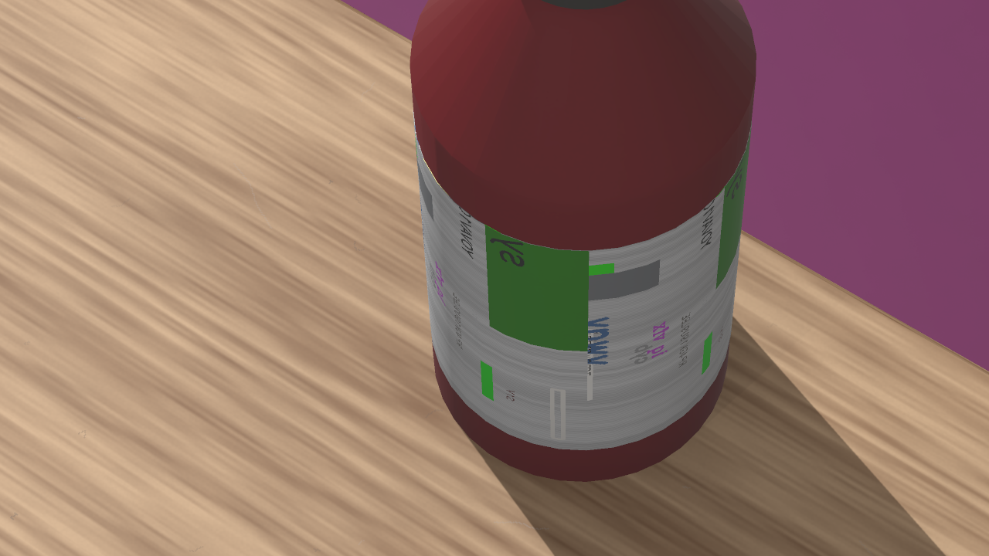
- What's the camera depth reading for the point at [970, 97]?
- 1.560m
- What's the z-distance of the point at [610, 133] from the camera?
- 0.522m
- How far from the point at [723, 28] is the point at [514, 260]?
- 0.060m
